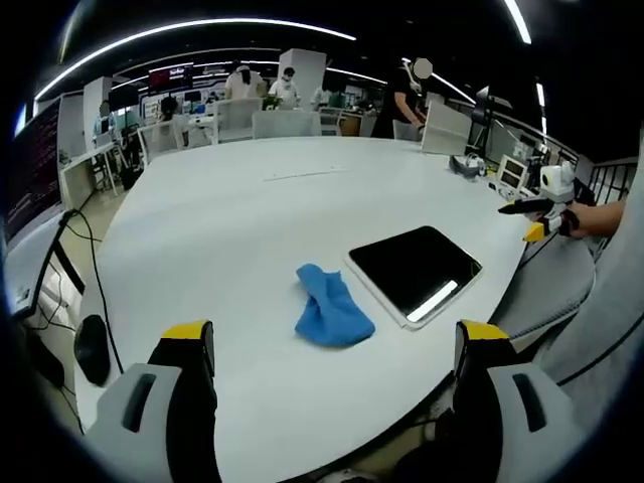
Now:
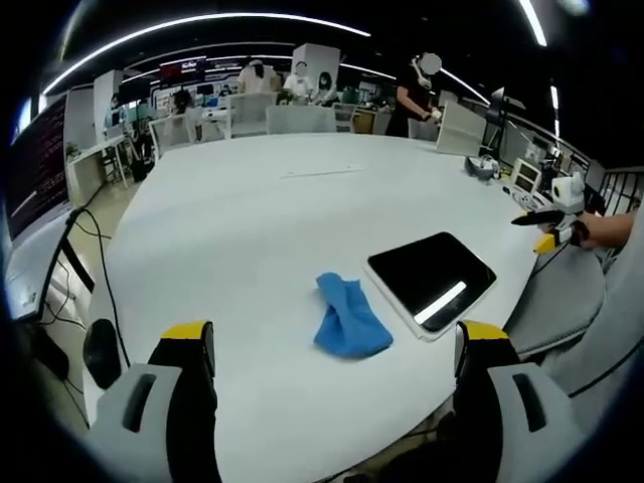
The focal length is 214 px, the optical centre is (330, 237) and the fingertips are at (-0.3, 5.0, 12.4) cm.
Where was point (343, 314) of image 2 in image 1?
[323, 304]
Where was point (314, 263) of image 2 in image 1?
[296, 257]
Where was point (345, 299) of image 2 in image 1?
[325, 289]
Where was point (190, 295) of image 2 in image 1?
[180, 293]
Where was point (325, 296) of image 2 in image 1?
[306, 288]
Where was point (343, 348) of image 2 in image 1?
[324, 337]
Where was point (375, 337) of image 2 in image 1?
[357, 326]
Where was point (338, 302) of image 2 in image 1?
[319, 292]
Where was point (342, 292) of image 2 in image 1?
[323, 283]
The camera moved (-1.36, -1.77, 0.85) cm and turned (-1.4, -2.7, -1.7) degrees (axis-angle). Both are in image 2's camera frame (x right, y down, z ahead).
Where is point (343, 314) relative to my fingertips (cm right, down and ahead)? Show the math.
Same point in image 1: (323, 304)
Lens distortion: too large to triangulate
Depth ≈ 24.1 cm
Right of the camera ≈ 1.5 cm
Down from the camera ≈ 9.1 cm
From the fingertips = (right, down, depth) - fingertips = (1.5, 9.1, 24.1) - (-0.3, 5.0, 12.4) = (1.8, 4.1, 11.7) cm
Would the fingertips close on that exact spot? no
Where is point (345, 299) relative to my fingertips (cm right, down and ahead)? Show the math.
Same point in image 1: (325, 289)
Lens distortion: small
With the camera's turn undone = (325, 289) rotated by (1.4, 2.7, 1.7) degrees = (334, 283)
Shift in y = 283 - 299 = -16 px
Pixels from centre = 283 - 237 = 46 px
Depth = (focal length · move down - pixels from centre · move ahead) / shift = (214 · (-1.77) - 46 · 0.85) / (-16) = (-378.78 - 39.1) / (-16) = -417.88 / (-16) = 26.1 cm
Right of the camera ≈ 1.9 cm
Down from the camera ≈ 7.7 cm
From the fingertips = (right, down, depth) - fingertips = (1.9, 7.7, 26.1) - (-0.3, 5.0, 12.4) = (2.2, 2.7, 13.7) cm
Would the fingertips close on that exact spot? no
